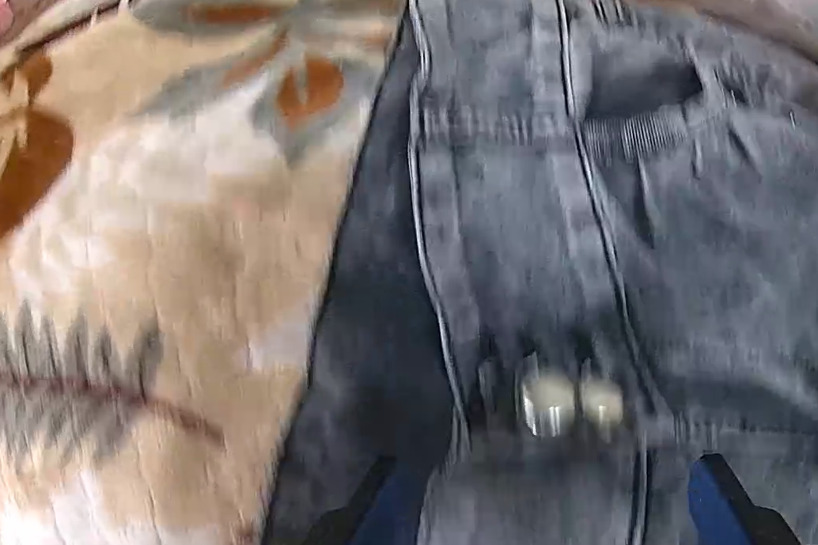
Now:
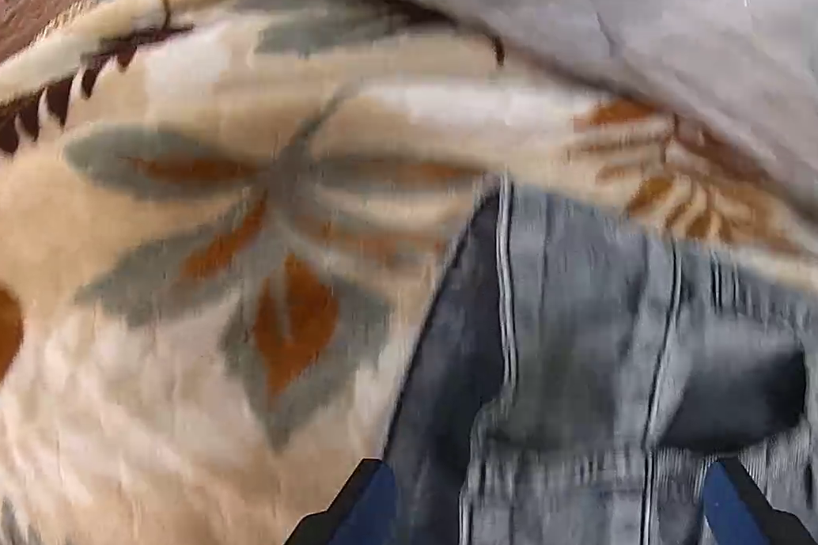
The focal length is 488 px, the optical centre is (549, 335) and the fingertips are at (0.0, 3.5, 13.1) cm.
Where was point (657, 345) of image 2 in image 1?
[555, 46]
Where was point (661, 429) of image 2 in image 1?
[582, 107]
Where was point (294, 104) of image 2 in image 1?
out of view
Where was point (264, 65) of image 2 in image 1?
out of view
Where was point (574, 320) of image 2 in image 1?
[483, 41]
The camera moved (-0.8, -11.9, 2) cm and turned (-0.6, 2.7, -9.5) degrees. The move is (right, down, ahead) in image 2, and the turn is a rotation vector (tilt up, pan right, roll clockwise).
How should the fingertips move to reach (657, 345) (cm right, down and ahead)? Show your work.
In image 1: (555, 46)
Lens distortion: too large to triangulate
Estimated depth ~ 15.8 cm
Right of the camera = (x - centre x) * depth / focal length = (657 - 549) * 15.8 / 488 = 3.5 cm
Down from the camera = (y - centre y) * depth / focal length = (345 - 335) * 15.8 / 488 = 0.3 cm
From the fingertips = (right, down, depth) - fingertips = (3.5, 0.3, 15.8) - (0.0, 3.5, 13.1) = (3.5, -3.2, 2.7) cm
If I closed now, would that point be between the fingertips? no
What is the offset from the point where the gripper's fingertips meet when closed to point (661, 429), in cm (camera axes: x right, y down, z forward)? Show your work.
In image 1: (582, 107)
Lens distortion: too large to triangulate
Estimated depth ~ 15.6 cm
Right of the camera ~ 3.7 cm
Down from the camera ~ 3.1 cm
From the fingertips = (right, down, depth) - fingertips = (3.7, 3.1, 15.6) - (0.0, 3.5, 13.1) = (3.7, -0.4, 2.5) cm
If I closed now, would that point be between the fingertips? no
